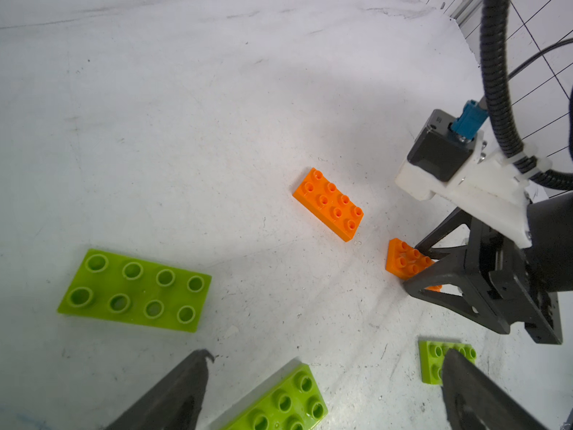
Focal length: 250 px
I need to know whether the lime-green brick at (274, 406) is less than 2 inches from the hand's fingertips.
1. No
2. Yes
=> 1
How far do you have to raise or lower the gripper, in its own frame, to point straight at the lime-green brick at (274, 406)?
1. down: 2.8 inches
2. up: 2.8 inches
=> 1
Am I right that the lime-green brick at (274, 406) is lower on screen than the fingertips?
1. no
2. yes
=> 2
